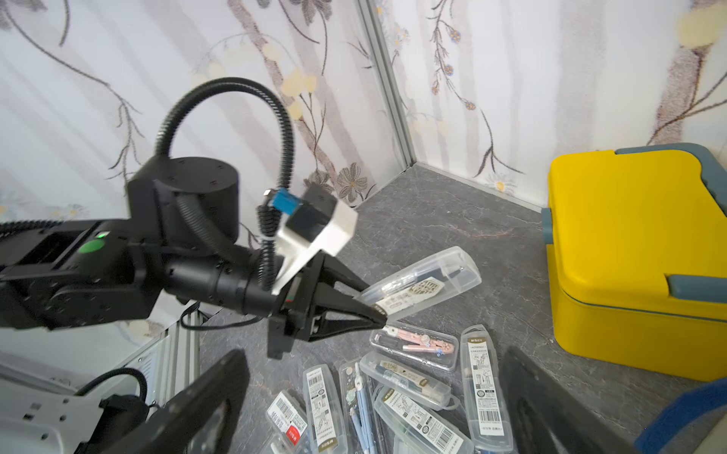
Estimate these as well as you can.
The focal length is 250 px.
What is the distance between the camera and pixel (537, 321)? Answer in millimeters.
376

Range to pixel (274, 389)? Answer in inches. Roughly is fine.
18

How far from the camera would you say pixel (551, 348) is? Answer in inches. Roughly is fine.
14

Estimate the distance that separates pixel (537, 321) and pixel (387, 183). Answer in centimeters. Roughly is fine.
57

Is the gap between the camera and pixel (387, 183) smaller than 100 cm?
yes

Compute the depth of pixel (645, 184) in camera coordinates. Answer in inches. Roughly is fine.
12

